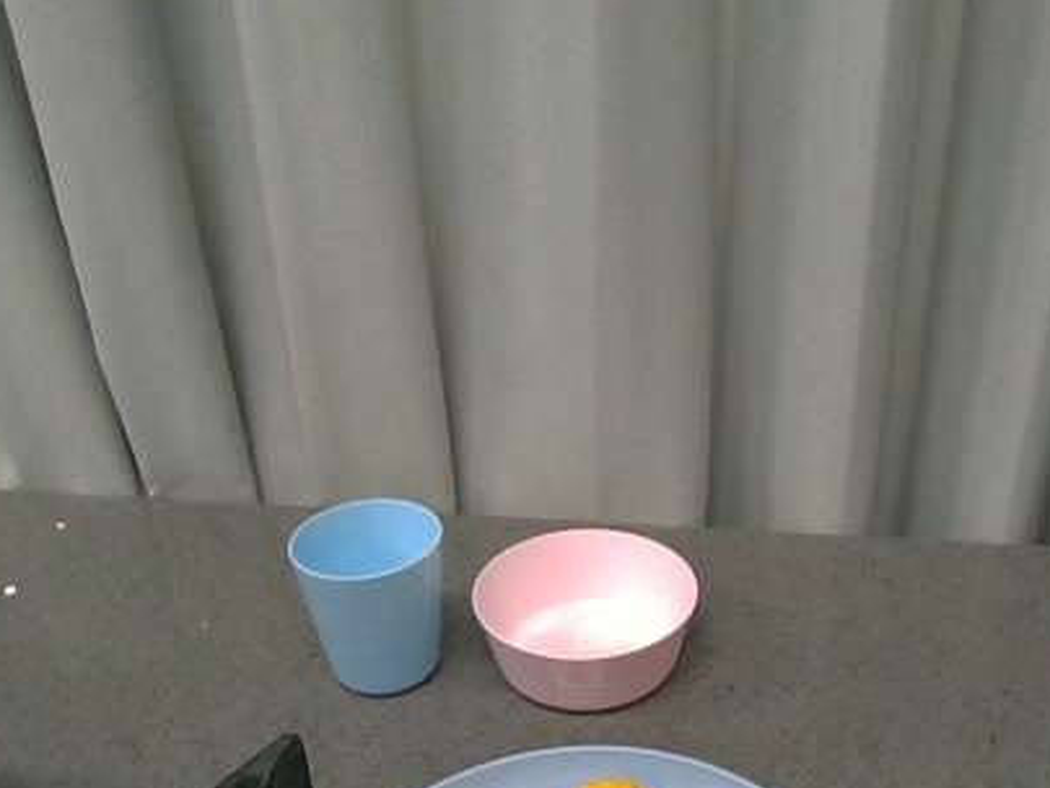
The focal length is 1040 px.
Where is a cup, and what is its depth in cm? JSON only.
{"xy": [351, 556], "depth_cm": 56.7}
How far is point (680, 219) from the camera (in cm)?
59.9
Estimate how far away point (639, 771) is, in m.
0.46
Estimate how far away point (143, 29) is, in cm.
56.5
